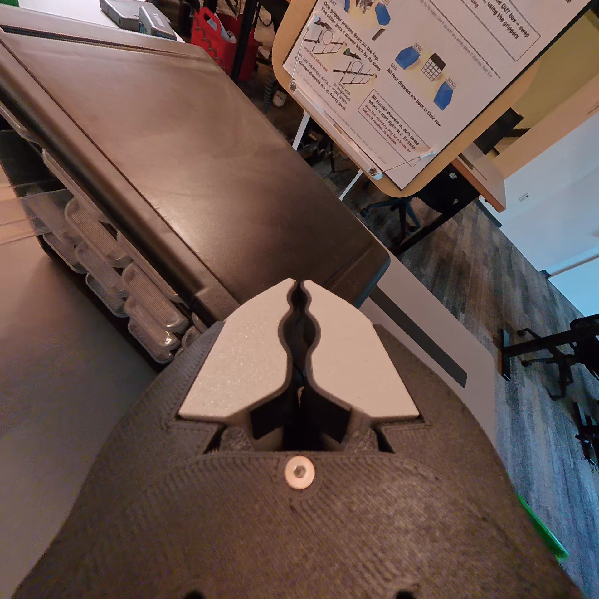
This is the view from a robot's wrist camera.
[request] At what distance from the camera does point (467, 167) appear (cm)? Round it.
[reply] 134
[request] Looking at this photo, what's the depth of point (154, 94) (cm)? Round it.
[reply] 16
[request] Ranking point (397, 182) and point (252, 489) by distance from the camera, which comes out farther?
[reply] point (397, 182)
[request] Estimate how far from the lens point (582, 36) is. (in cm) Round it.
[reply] 364
